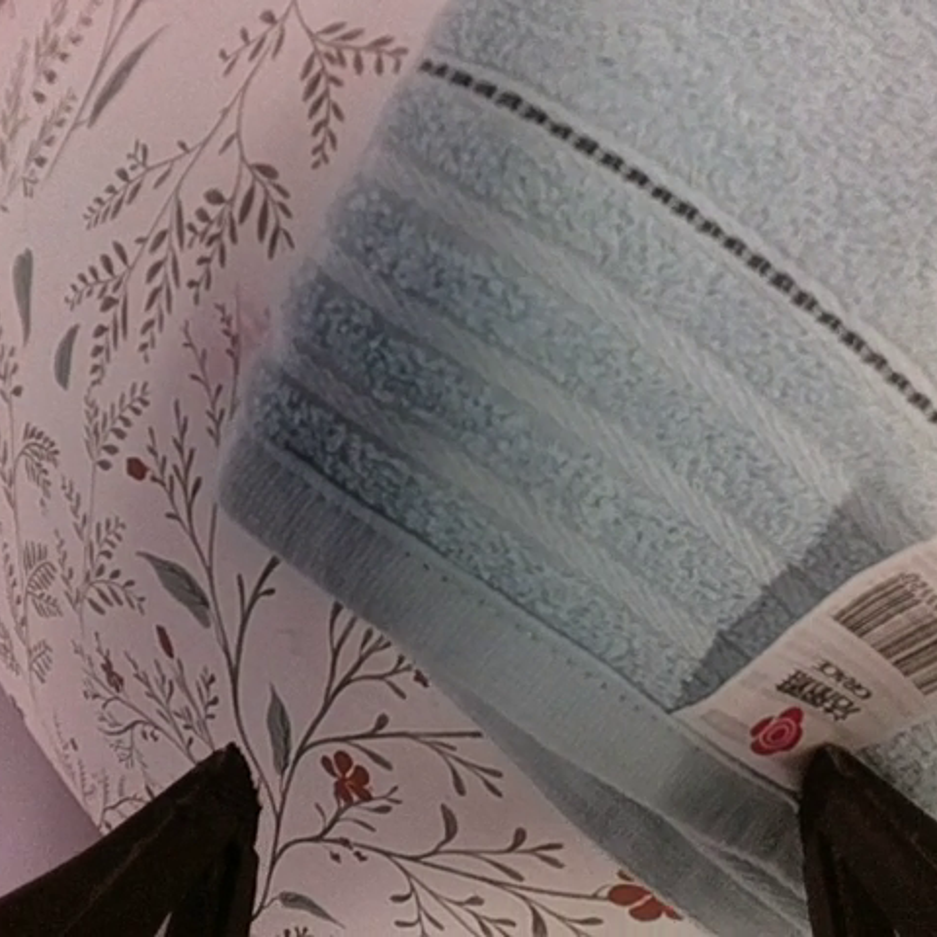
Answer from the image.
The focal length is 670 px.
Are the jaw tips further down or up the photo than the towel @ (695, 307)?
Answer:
The jaw tips are further down in the photo.
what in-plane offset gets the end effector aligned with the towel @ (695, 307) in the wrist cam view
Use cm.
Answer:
You'd go 2 cm to the right and 7 cm up.
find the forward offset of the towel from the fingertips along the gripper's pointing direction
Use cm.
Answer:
2 cm or so.
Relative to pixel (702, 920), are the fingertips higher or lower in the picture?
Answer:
In the picture, the fingertips appear higher than pixel (702, 920).
